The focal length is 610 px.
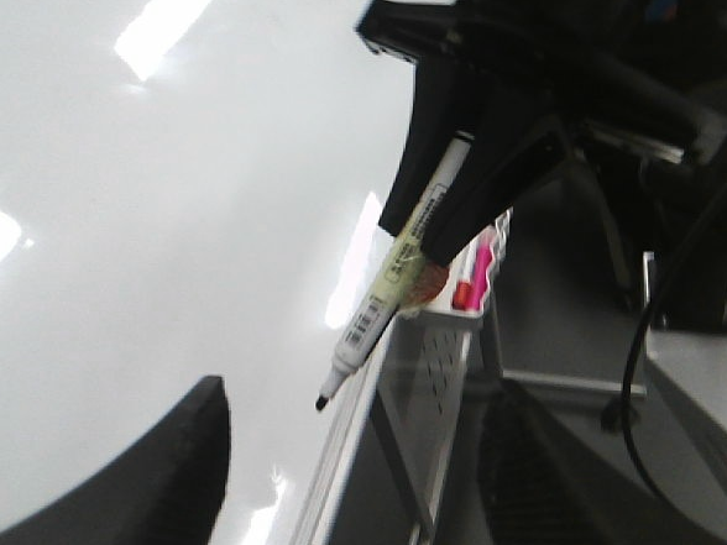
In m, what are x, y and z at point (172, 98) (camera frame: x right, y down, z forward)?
(-0.141, -0.129, 0.445)

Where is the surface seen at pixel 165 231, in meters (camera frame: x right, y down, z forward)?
(-0.126, -0.026, 0.385)

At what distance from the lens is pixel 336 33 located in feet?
1.860

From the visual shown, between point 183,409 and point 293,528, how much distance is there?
25.9 centimetres

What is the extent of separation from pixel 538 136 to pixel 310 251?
24.5cm

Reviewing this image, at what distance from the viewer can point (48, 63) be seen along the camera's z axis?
412 mm

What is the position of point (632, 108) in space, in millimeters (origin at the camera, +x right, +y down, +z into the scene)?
(87, -53, 198)

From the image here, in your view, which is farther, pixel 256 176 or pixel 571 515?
pixel 256 176

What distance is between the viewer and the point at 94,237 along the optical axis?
0.361 meters

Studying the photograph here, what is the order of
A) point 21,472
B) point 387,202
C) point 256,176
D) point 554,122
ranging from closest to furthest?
1. point 554,122
2. point 387,202
3. point 21,472
4. point 256,176

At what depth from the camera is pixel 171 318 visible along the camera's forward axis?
14.04 inches

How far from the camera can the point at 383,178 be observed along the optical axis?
0.495 meters

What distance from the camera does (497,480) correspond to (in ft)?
0.331

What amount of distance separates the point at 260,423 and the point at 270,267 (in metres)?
0.105

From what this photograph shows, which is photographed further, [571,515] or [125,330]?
[125,330]

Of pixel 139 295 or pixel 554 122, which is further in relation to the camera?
pixel 139 295

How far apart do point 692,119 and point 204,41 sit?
40.3 cm

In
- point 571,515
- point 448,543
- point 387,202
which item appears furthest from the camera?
point 448,543

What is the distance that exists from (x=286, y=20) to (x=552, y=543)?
546mm

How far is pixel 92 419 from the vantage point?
310 millimetres

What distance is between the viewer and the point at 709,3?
21.1cm

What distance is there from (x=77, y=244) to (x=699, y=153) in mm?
317

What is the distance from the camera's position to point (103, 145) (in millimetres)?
398
